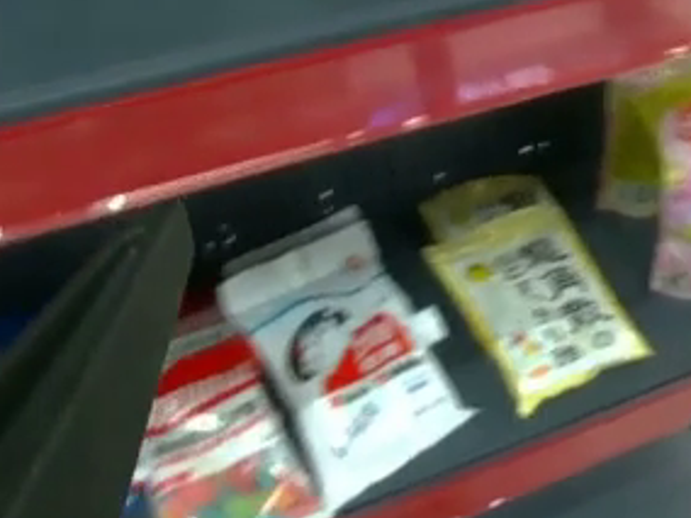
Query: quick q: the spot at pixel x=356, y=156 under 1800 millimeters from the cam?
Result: yes
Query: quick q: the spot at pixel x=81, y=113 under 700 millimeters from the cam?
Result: yes
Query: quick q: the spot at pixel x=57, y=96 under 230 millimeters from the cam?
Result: no
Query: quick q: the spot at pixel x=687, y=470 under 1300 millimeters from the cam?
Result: yes
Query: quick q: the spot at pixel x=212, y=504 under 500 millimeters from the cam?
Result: no
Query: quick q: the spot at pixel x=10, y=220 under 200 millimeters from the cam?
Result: no
